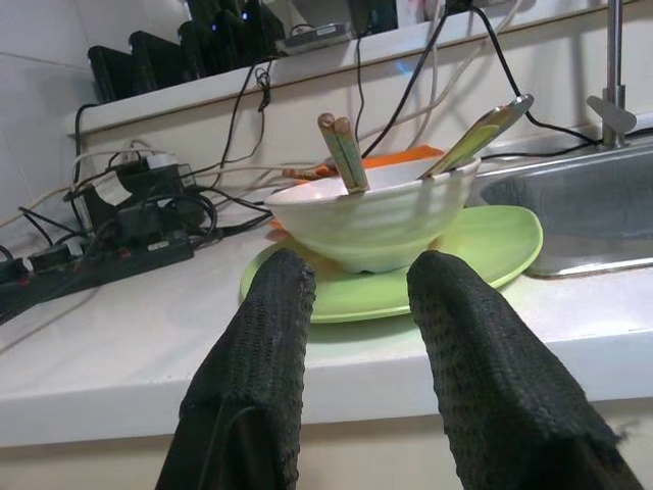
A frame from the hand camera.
**Answer this for the image: the bowl @ <372, 218> closer to the camera than pixel <130, 282>? True or false?**
True.

**Tell me how much more distant pixel <82, 352> is than pixel <492, 119>. (in cm)**
Around 8.2cm.

**How far is pixel <32, 67> from the bowl @ <372, 218>, in cm?**
Around 79.2cm.

**does pixel <57, 291> sit further than 30cm away from the lens
True or false?**
True.

**Is the distance from the camera to pixel <32, 67> smaller than the distance from the camera to pixel <554, 259>? True or false?**
False.

